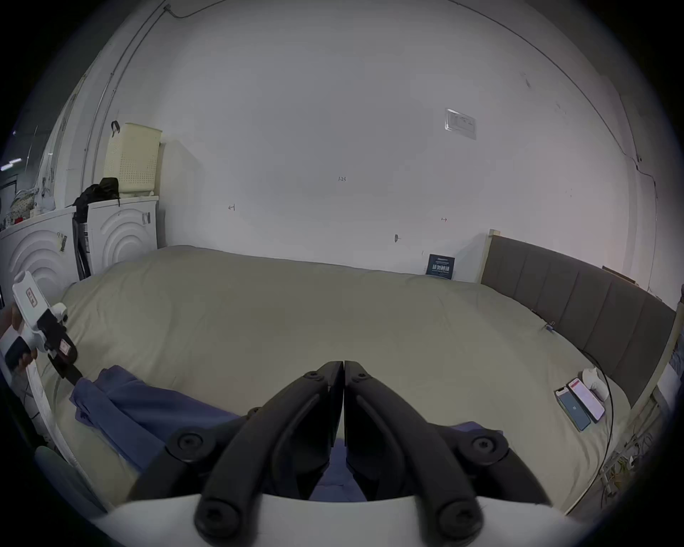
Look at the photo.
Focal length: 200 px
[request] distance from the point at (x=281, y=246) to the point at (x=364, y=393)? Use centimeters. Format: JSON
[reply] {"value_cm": 110.9}
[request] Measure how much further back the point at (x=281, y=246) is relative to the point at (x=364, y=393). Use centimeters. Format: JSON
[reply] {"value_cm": 103.2}
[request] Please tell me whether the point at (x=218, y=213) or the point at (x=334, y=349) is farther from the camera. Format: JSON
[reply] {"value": "point at (x=218, y=213)"}
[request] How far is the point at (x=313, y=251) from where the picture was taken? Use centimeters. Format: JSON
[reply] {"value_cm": 111.2}
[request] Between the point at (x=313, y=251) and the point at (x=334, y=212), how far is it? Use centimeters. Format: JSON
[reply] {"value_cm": 24.4}
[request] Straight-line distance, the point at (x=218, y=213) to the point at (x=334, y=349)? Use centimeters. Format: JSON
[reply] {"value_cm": 110.9}
